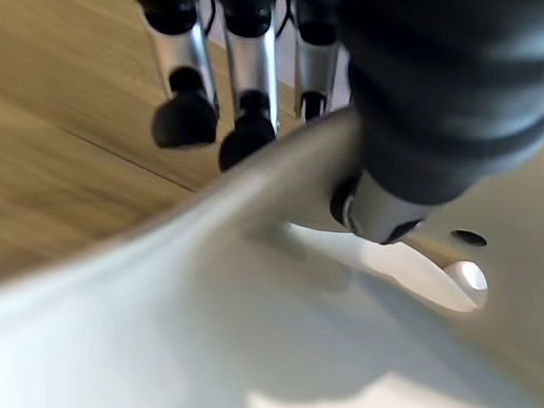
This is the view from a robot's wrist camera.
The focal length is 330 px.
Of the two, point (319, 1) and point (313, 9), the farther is point (313, 9).
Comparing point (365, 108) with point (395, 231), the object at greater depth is point (395, 231).
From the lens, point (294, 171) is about 11cm away.
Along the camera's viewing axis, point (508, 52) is 5cm out.
